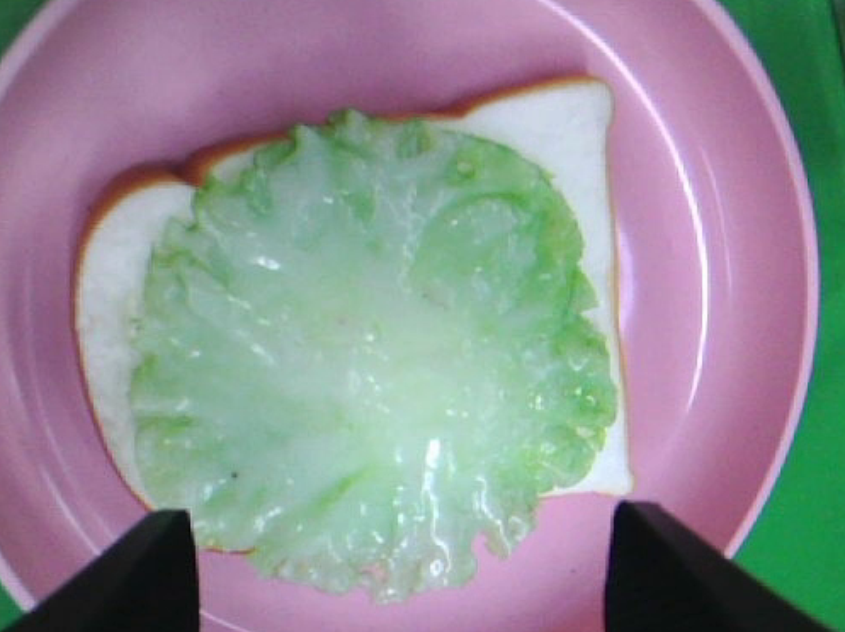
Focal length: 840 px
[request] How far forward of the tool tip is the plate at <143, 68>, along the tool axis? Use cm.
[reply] 9.1 cm
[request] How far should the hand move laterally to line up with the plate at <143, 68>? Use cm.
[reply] left: 5.4 cm
